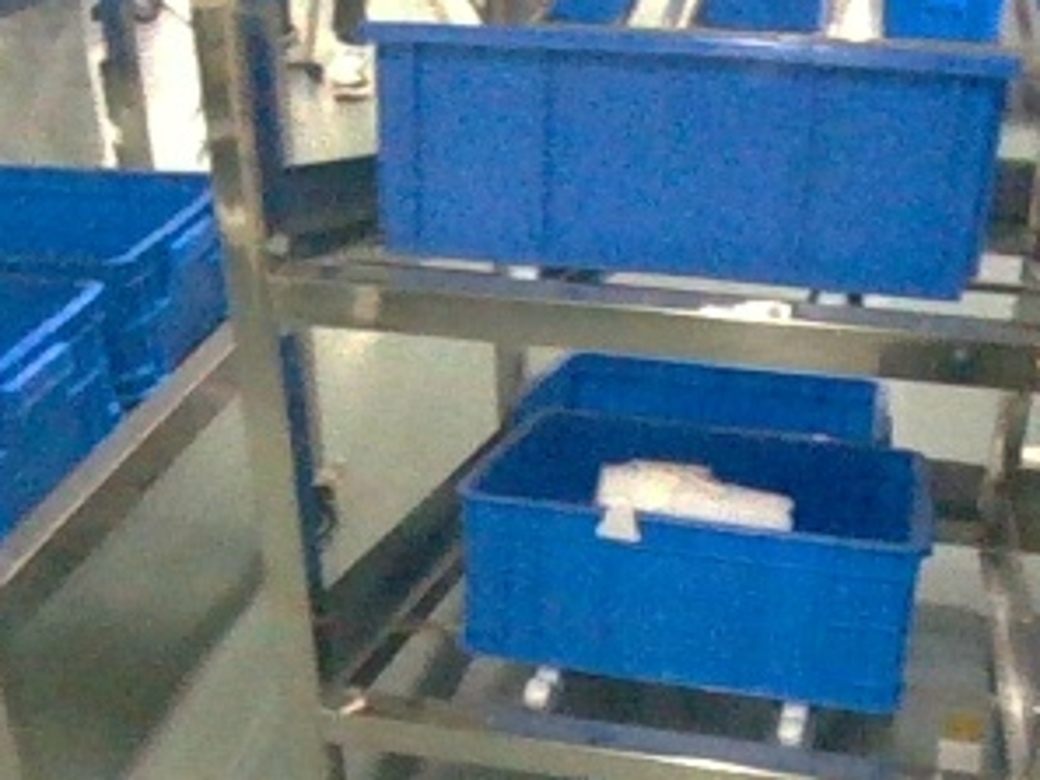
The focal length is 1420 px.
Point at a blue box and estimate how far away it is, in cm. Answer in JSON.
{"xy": [716, 606], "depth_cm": 127.5}
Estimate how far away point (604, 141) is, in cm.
103.3
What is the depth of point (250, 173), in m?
1.025
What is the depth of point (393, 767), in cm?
160.8
